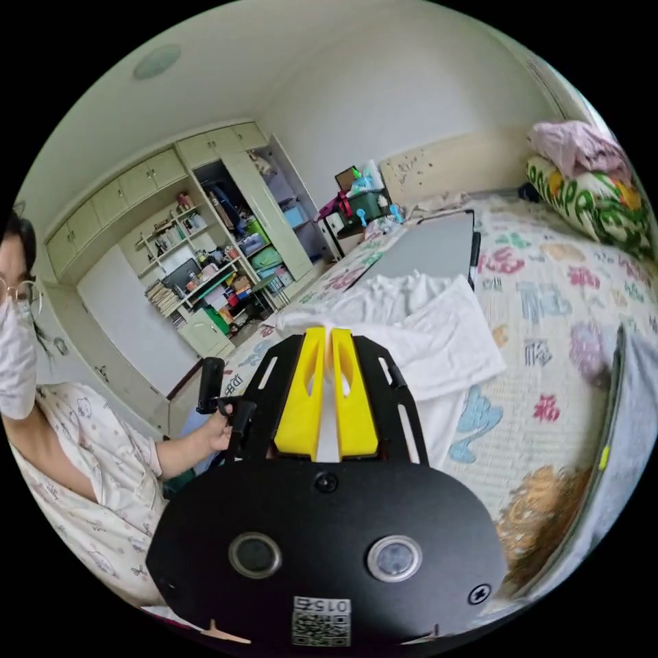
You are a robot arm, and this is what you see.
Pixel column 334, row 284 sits 136.7 cm from the camera.
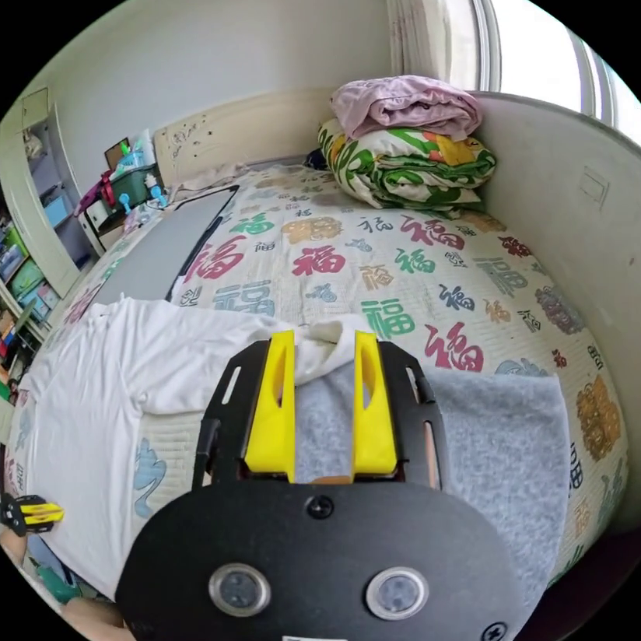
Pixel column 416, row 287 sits 65.1 cm from the camera.
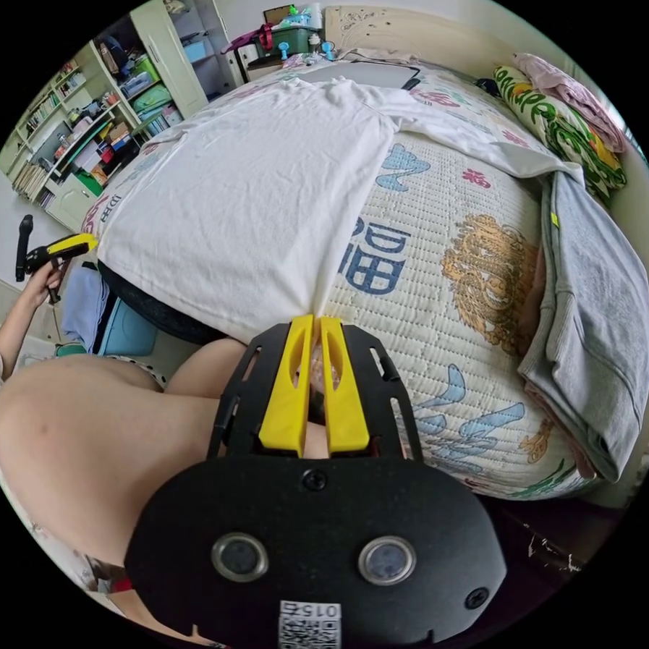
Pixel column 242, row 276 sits 28.3 cm from the camera.
